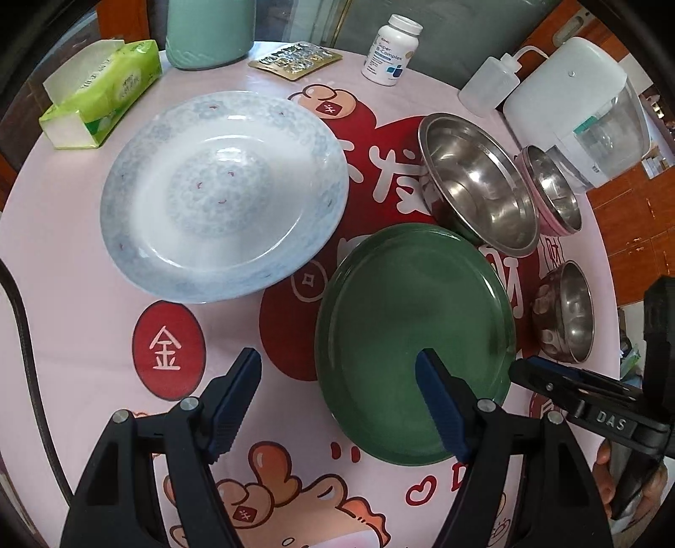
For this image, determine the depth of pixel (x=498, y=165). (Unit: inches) 8.4 inches.
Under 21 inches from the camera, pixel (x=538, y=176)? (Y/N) Y.
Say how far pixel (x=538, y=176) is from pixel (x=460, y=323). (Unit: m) 0.237 metres.
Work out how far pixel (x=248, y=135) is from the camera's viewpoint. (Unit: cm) 17.9 centimetres.
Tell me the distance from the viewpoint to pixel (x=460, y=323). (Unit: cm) 18.9 centimetres.
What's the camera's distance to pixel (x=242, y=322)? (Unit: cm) 15.4 centimetres.
